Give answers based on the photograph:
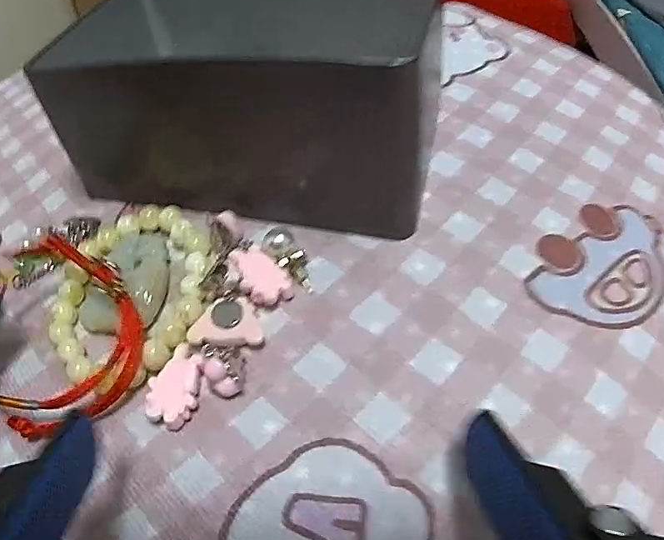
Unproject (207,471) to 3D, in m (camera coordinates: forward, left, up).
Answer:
(0.129, 0.033, -0.055)

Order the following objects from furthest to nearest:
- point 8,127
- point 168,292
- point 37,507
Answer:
point 8,127
point 168,292
point 37,507

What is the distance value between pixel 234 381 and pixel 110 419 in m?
0.041

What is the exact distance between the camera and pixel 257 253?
6.67 inches

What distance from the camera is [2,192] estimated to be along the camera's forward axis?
215 millimetres

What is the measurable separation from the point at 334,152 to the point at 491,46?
153 millimetres

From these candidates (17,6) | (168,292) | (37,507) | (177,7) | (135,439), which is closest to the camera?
(37,507)

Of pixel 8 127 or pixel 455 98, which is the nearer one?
pixel 455 98

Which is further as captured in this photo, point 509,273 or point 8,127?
point 8,127

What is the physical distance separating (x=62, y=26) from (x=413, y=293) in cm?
112.8

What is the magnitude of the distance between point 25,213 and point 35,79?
0.073 m

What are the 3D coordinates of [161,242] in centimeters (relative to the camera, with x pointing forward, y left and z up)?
(17.5, 6.0, 1.0)

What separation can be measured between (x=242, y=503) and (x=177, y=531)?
1.9 centimetres

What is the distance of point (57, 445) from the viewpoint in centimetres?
8.9

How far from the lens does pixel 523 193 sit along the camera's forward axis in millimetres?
186

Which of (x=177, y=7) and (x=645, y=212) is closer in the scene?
(x=645, y=212)

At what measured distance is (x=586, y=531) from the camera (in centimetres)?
7.2

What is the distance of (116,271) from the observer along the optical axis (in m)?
0.169

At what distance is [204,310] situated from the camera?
158 millimetres

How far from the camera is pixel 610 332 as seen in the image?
0.146m

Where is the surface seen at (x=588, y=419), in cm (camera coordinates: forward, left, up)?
(13.0, -7.4, -4.2)

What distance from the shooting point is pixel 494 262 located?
0.547 feet
